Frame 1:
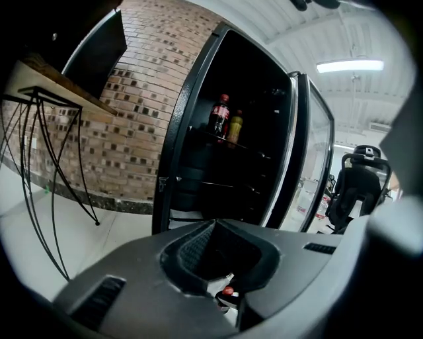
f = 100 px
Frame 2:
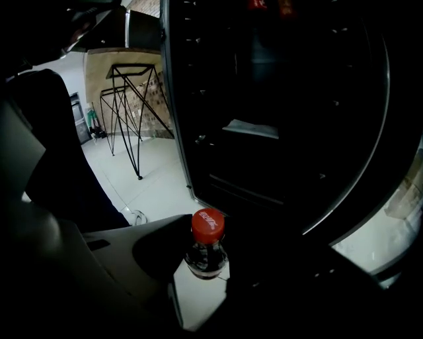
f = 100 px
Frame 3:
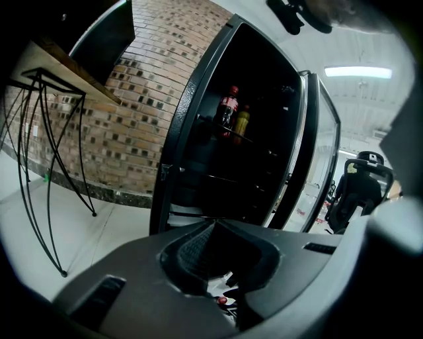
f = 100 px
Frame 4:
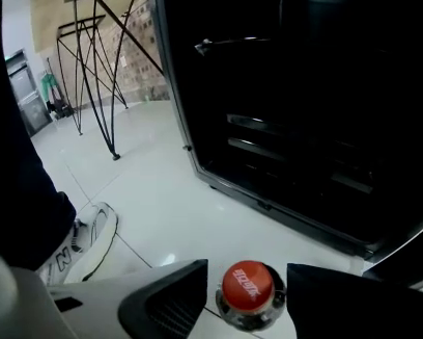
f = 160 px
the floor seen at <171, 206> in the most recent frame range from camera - 36.6cm
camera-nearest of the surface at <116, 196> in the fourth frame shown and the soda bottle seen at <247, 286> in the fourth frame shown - the soda bottle seen at <247, 286> in the fourth frame shown
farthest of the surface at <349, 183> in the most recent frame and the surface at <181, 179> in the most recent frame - the surface at <181, 179> in the most recent frame
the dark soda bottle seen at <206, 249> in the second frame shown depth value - 8.2cm
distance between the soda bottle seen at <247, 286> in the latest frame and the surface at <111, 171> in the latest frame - 63.8cm
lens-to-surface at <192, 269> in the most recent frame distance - 8.1cm
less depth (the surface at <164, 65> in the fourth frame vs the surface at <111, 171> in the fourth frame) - the surface at <164, 65> in the fourth frame
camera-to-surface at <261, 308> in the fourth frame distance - 6.3cm
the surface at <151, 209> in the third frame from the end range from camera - 41.0cm
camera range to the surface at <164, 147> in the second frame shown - 97.9cm
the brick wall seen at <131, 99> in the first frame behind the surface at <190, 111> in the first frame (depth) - 34.6cm
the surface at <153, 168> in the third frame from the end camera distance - 68.2cm
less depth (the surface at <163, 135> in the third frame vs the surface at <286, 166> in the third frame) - the surface at <286, 166> in the third frame
